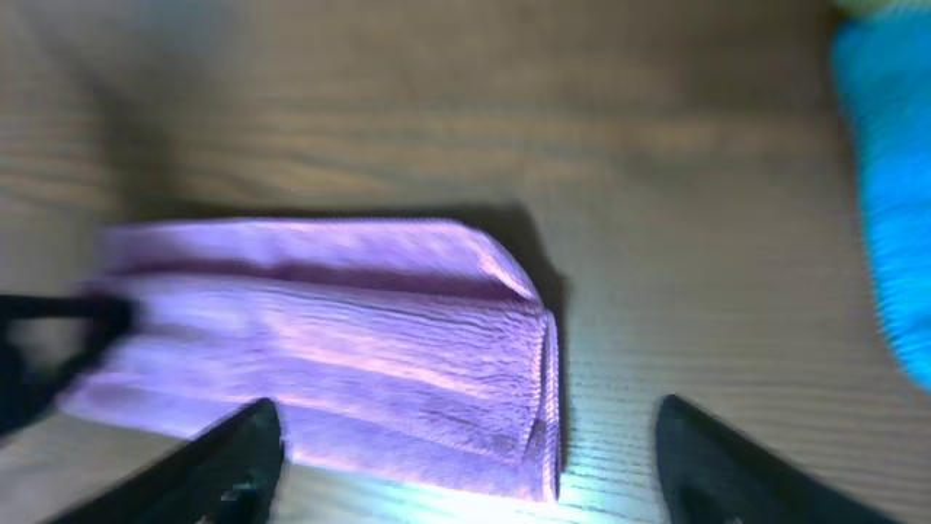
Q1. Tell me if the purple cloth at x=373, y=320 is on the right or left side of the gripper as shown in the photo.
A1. left

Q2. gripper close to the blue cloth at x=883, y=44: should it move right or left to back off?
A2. left

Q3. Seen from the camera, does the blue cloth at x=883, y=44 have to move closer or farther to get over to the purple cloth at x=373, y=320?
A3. farther

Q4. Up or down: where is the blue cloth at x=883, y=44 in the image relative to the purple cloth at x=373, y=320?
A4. up

